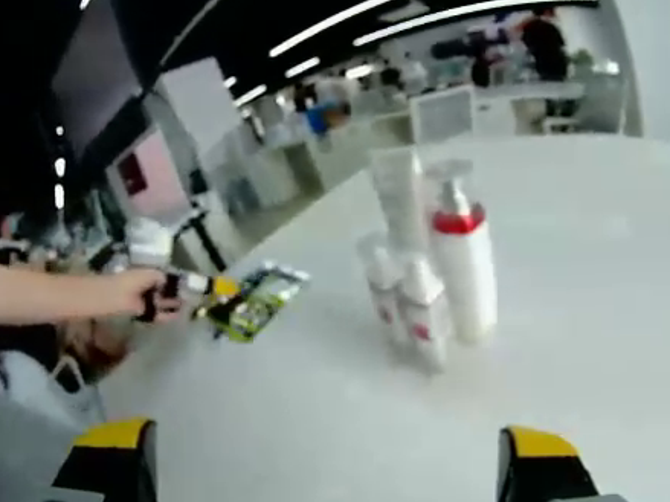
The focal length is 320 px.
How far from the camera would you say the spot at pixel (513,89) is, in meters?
roughly 2.24 m
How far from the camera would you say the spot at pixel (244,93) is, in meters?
roughly 5.10 m
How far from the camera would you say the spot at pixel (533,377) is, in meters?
roughly 0.22 m
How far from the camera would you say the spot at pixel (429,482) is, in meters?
roughly 0.18 m
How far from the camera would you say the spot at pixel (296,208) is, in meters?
roughly 3.65 m
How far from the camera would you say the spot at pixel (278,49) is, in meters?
roughly 4.79 m
